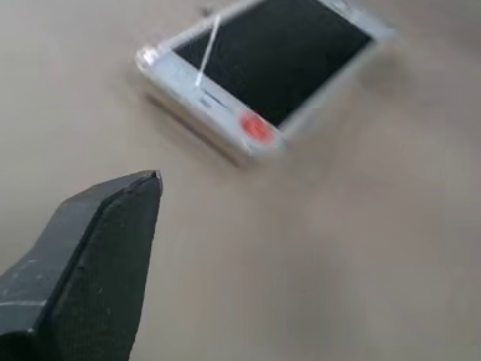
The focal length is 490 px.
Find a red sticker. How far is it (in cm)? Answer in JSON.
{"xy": [257, 129], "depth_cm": 17.4}
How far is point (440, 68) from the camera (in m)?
0.249
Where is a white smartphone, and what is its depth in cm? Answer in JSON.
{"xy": [246, 75], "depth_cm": 18.7}
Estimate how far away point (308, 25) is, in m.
0.223
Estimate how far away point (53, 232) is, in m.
0.068
